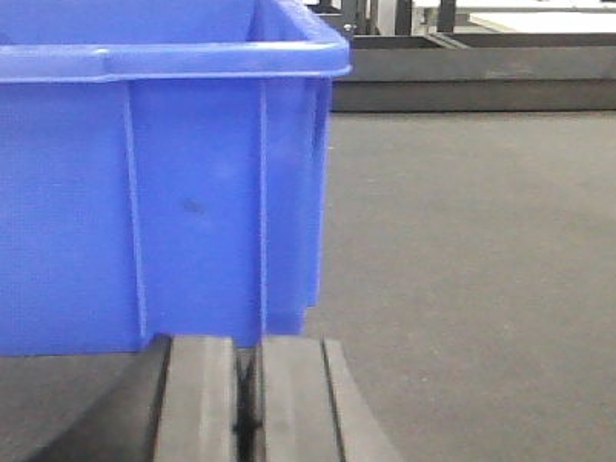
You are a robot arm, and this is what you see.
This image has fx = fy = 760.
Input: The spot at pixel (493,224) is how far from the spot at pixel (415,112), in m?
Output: That's roughly 0.46 metres.
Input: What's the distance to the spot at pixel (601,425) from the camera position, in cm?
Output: About 38 centimetres.
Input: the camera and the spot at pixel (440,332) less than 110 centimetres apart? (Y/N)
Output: Y
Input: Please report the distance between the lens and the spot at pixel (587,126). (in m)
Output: That's 0.99 metres.
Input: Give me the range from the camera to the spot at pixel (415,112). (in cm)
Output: About 107 centimetres.
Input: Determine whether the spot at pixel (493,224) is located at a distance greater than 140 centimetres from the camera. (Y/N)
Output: N
